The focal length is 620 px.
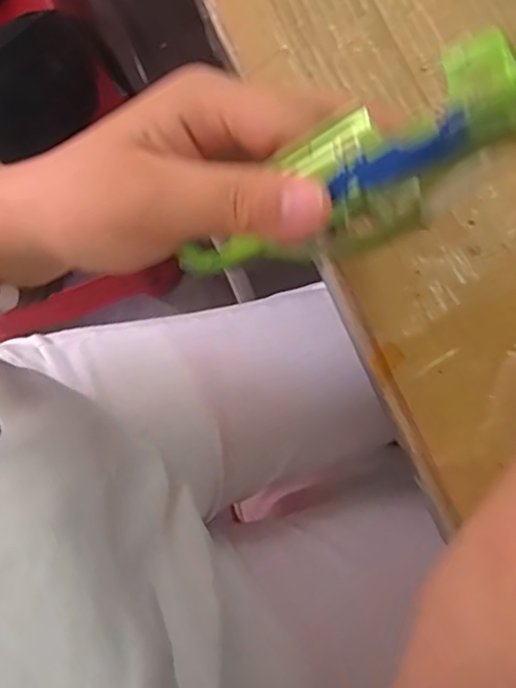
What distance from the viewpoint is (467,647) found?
169 millimetres

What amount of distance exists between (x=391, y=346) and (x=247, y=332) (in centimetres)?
19.6

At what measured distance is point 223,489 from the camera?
0.478 m

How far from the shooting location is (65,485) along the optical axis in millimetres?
250

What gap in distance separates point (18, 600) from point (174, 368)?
0.875ft

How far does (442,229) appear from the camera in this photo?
27.1 cm

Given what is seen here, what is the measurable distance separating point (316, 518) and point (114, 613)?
0.898ft

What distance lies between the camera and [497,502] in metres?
0.178

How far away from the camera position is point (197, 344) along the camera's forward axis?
1.512ft

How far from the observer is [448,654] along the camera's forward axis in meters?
0.175

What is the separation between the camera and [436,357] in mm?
270

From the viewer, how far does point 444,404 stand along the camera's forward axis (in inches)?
10.52

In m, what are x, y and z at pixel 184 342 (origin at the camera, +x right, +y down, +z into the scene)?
(-0.055, -0.004, 0.464)

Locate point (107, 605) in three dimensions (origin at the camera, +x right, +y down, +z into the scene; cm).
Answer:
(-5.8, 9.8, 25.4)

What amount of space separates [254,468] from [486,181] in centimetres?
27.4

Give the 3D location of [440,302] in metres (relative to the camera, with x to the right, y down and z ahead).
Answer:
(0.079, -0.020, 0.272)
